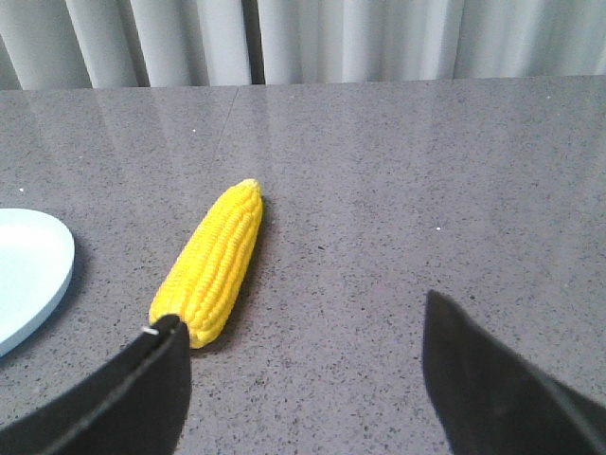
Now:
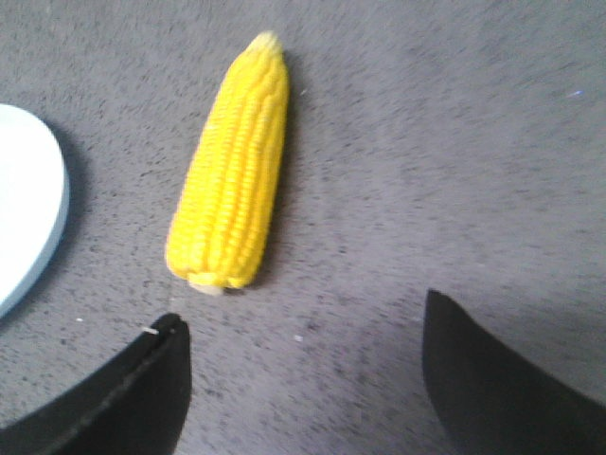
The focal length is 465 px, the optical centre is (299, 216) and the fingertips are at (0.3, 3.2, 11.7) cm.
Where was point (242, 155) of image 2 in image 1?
[224, 244]
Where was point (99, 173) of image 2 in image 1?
[99, 267]
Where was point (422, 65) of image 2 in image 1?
[362, 211]
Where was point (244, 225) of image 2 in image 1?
[218, 290]
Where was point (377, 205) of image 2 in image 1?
[321, 298]
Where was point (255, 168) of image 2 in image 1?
[231, 255]
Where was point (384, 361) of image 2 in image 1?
[317, 409]
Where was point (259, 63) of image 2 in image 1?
[244, 193]
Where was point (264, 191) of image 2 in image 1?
[236, 272]
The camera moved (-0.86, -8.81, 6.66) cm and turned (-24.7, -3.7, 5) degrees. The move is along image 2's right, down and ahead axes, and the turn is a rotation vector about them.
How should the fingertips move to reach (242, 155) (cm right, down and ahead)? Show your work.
Same point in image 1: (224, 244)
Lens distortion: small
Without the rotation = (224, 244) rotated by (24.7, 3.7, -5) degrees = (245, 42)
Parallax in y = 42 - 155 = -113 px
Pixels from centre = 42 - 216 = -174 px
Depth = (focal length * move down - pixels from centre * move ahead) / parallax = (465 * (-8.81) - (-174) * 6.66) / (-113) = (-4096.65 - (-1158.84)) / (-113) = -2937.81 / (-113) = 26.0 cm
Right of the camera = (x - centre x) * depth / focal length = (242 - 299) * 26.0 / 465 = -3.2 cm
Down from the camera = (y - centre y) * depth / focal length = (155 - 216) * 26.0 / 465 = -3.4 cm
From the fingertips = (right, down, depth) - fingertips = (-3.2, -3.4, 26.0) - (0.3, 3.2, 11.7) = (-3.5, -6.6, 14.3) cm
Between the fingers? no
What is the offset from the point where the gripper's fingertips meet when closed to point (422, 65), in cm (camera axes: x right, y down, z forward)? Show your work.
Same point in image 1: (362, 211)
Lens distortion: small
Without the rotation = (362, 211) rotated by (24.7, 3.7, -5) degrees = (392, -13)
Parallax in y = -13 - 65 = -78 px
Pixels from centre = -13 - 216 = -229 px
Depth = (focal length * move down - pixels from centre * move ahead) / parallax = (465 * (-8.81) - (-229) * 6.66) / (-78) = (-4096.65 - (-1525.14)) / (-78) = -2571.51 / (-78) = 33.0 cm
Right of the camera = (x - centre x) * depth / focal length = (422 - 299) * 33.0 / 465 = 8.7 cm
Down from the camera = (y - centre y) * depth / focal length = (65 - 216) * 33.0 / 465 = -10.7 cm
From the fingertips = (right, down, depth) - fingertips = (8.7, -10.7, 33.0) - (0.3, 3.2, 11.7) = (8.4, -13.9, 21.3) cm
Between the fingers? no
